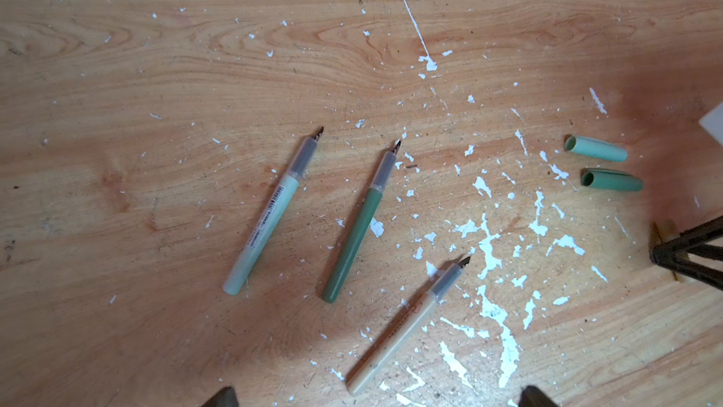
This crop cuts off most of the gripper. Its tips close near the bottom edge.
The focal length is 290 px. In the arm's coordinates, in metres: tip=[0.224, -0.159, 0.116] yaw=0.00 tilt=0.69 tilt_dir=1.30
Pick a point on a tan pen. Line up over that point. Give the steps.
Tan pen: at (414, 319)
Going straight down, the gripper lands at: (340, 348)
Gap right in the image ≈ 0.049 m
Gap up in the image ≈ 0.018 m
Image right, in the arm's axes = (cos(yaw), sin(yaw)) = (cos(0.00), sin(0.00)) = (1.000, 0.000)
Image up, in the arm's axes = (-sin(yaw), cos(yaw)) = (0.000, 1.000)
Move = gap right * image right + gap up * image up = 0.049 * (1.000, 0.000) + 0.018 * (0.000, 1.000) = (0.049, 0.018) m
New position = tip + move = (0.224, -0.159) + (0.049, 0.018) = (0.273, -0.141) m
Length of the move = sqrt(0.049^2 + 0.018^2) = 0.052 m
Lined up before the move (within 0.02 m)? 0.052 >= 0.02, so no
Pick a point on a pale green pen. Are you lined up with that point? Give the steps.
Pale green pen: at (289, 184)
Going straight down, the gripper lands at: (340, 348)
Gap right in the image ≈ -0.038 m
Gap up in the image ≈ 0.102 m
Image right, in the arm's axes = (cos(yaw), sin(yaw)) = (cos(0.00), sin(0.00)) = (1.000, 0.000)
Image up, in the arm's axes = (-sin(yaw), cos(yaw)) = (0.000, 1.000)
Move = gap right * image right + gap up * image up = -0.038 * (1.000, 0.000) + 0.102 * (0.000, 1.000) = (-0.038, 0.102) m
New position = tip + move = (0.224, -0.159) + (-0.038, 0.102) = (0.186, -0.057) m
Length of the move = sqrt((-0.038)^2 + 0.102^2) = 0.109 m
Lined up (within 0.02 m)? 0.109 >= 0.02, so no
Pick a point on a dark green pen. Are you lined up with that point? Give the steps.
Dark green pen: at (360, 226)
Going straight down, the gripper lands at: (340, 348)
Gap right in the image ≈ 0.010 m
Gap up in the image ≈ 0.077 m
Image right, in the arm's axes = (cos(yaw), sin(yaw)) = (cos(0.00), sin(0.00)) = (1.000, 0.000)
Image up, in the arm's axes = (-sin(yaw), cos(yaw)) = (0.000, 1.000)
Move = gap right * image right + gap up * image up = 0.010 * (1.000, 0.000) + 0.077 * (0.000, 1.000) = (0.010, 0.077) m
New position = tip + move = (0.224, -0.159) + (0.010, 0.077) = (0.234, -0.082) m
Length of the move = sqrt(0.010^2 + 0.077^2) = 0.078 m
Lined up (within 0.02 m)? 0.078 >= 0.02, so no
